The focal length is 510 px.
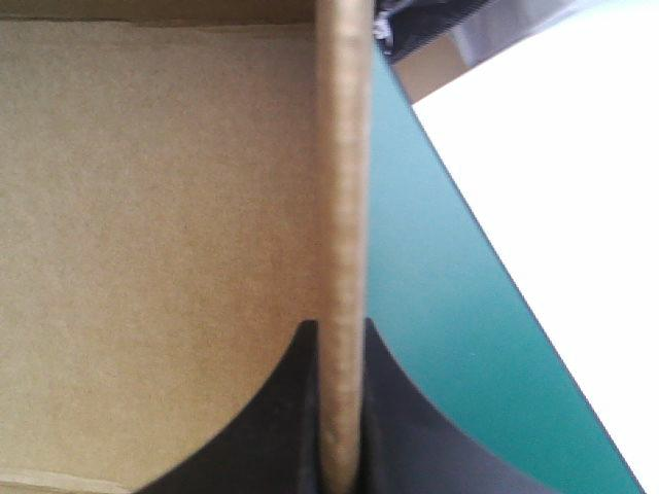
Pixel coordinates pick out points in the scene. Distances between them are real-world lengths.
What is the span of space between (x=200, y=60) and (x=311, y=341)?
0.089m

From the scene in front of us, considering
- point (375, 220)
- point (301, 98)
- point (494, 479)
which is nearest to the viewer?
point (494, 479)

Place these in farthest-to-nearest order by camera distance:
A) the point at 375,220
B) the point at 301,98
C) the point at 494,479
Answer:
1. the point at 375,220
2. the point at 301,98
3. the point at 494,479

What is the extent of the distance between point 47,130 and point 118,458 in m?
0.113

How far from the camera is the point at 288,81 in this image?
0.147 meters

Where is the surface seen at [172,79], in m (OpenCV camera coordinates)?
(-0.045, -0.042, 0.148)

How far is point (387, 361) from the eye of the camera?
0.097 metres

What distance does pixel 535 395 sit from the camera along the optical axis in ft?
0.888

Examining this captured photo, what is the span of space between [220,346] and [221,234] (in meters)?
0.038

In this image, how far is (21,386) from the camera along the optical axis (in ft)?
0.572

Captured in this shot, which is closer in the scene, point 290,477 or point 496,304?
point 290,477

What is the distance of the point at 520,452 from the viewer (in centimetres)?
27.2

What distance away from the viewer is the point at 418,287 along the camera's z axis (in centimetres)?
26.4

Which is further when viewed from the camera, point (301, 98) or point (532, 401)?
point (532, 401)

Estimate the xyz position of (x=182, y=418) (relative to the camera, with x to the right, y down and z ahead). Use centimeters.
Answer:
(-4.9, 6.6, 17.4)

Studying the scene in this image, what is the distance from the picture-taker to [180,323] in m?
0.166

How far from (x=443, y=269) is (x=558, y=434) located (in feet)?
0.357

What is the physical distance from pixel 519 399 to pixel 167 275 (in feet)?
0.661

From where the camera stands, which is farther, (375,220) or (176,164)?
(375,220)

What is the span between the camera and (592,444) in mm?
274

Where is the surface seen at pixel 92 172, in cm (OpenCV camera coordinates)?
(-7.2, -1.5, 15.5)

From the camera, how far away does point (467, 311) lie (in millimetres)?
266
